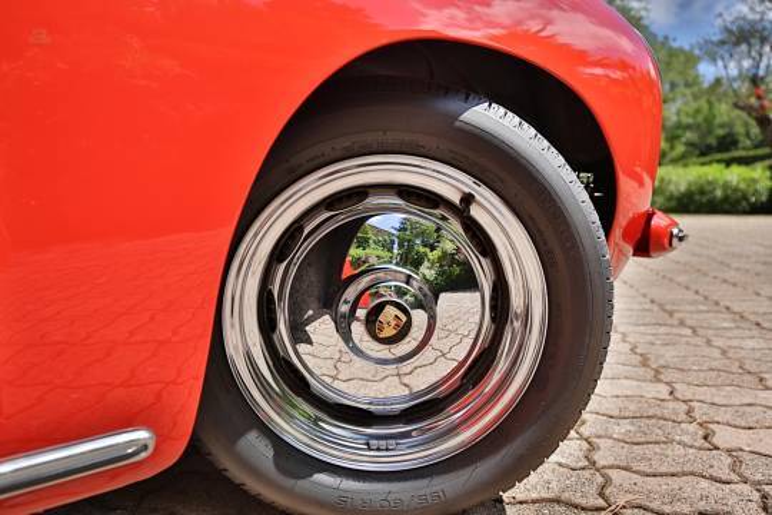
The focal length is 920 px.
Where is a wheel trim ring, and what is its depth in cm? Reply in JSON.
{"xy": [458, 418], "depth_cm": 116.4}
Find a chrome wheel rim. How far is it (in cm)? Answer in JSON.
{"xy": [391, 318], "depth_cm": 115.5}
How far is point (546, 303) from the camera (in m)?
1.126
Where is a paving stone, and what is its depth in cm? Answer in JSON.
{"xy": [664, 459], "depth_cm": 136.3}
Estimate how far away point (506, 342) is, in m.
1.155
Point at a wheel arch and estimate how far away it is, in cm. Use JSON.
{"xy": [498, 87], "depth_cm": 129.6}
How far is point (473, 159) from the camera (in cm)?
109.4
